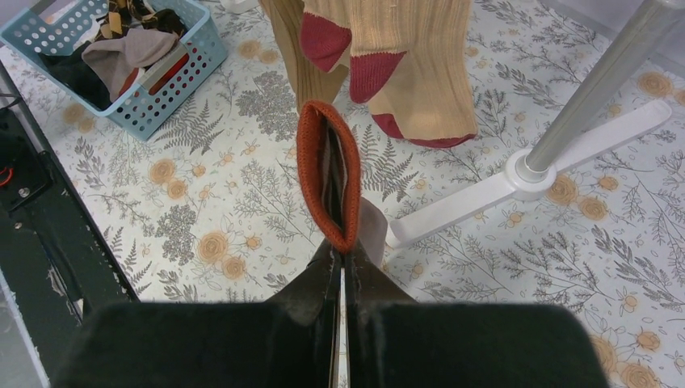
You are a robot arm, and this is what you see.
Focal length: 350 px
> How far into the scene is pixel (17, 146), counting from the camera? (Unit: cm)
about 52.8 cm
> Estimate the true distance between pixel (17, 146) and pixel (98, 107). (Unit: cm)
about 14.2 cm
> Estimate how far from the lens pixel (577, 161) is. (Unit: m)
about 0.407 m
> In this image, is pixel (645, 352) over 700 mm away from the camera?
no
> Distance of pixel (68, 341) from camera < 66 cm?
yes
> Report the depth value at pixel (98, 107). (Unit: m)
about 0.519 m
